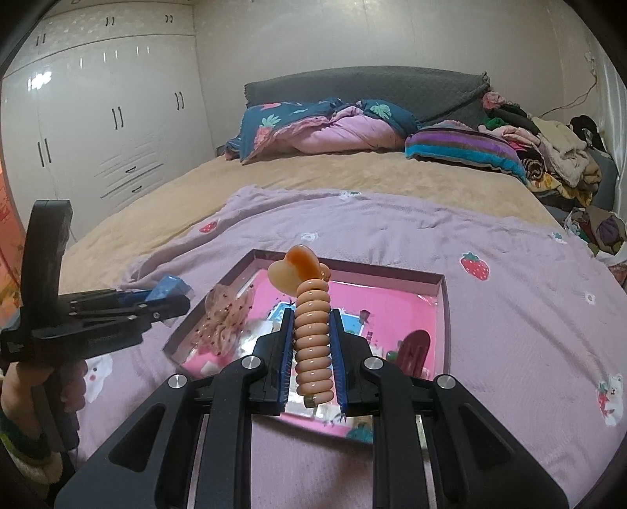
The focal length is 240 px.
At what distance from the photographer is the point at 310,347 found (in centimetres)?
9.6

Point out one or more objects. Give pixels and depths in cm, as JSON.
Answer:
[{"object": "glossy pink-lined tray", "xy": [441, 313], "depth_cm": 26.0}]

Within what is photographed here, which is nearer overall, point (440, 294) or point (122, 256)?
point (440, 294)

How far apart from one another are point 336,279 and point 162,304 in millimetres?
249

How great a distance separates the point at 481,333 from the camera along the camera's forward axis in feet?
0.771

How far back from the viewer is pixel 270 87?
1796mm

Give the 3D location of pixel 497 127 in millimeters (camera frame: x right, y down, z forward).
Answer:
(1219, -856, 1049)

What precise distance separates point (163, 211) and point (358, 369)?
950 mm

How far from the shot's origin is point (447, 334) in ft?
0.723

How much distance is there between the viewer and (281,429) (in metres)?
0.186

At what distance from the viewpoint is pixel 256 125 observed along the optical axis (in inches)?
45.89

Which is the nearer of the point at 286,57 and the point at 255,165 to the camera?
the point at 255,165

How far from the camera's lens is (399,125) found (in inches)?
40.30

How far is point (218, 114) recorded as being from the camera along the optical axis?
2.275 meters

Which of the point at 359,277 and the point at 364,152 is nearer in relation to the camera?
the point at 359,277

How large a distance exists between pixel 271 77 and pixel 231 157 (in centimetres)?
118.4

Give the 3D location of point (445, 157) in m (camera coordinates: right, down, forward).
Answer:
(0.593, -0.440, 0.879)

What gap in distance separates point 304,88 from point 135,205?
5.374 ft
